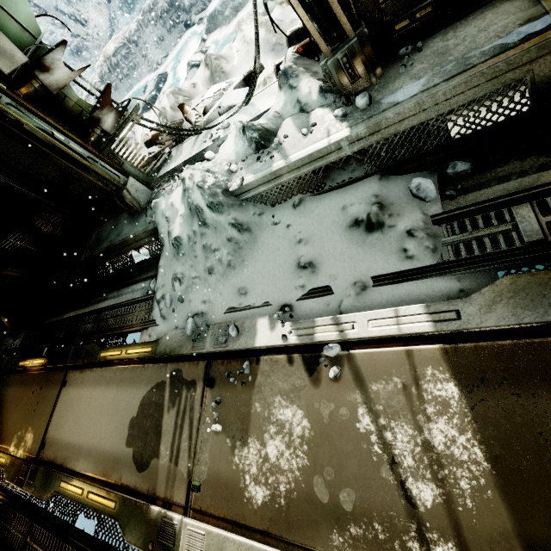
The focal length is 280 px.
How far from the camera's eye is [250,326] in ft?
9.78

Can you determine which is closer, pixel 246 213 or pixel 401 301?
pixel 401 301

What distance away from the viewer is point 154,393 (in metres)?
3.48

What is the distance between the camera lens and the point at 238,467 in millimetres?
2490

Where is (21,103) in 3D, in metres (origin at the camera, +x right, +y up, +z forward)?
(-3.38, 2.28, 3.66)

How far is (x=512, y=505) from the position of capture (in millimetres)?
1523

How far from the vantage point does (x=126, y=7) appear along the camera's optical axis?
22062mm

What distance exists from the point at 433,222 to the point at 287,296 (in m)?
1.49

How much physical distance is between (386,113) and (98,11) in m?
32.8

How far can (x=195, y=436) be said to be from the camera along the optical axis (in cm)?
288

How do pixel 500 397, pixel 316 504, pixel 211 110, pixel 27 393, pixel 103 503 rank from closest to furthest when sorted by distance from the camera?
pixel 500 397, pixel 316 504, pixel 103 503, pixel 211 110, pixel 27 393

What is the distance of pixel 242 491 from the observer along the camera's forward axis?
2.39 m

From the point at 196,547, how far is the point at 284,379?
158 cm

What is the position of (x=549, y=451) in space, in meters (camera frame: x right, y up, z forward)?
(1.52, -0.97, 1.53)

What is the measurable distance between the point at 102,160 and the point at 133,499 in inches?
185

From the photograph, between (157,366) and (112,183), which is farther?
(112,183)

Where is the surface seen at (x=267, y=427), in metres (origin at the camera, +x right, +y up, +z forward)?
(-0.07, -1.37, 2.48)

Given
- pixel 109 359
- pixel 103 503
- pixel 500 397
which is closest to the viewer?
pixel 500 397

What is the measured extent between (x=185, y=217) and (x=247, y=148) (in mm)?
1237

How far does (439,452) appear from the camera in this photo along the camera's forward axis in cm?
178

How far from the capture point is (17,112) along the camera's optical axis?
11.5 ft

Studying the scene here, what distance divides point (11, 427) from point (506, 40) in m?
9.05

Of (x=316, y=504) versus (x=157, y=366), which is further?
(x=157, y=366)
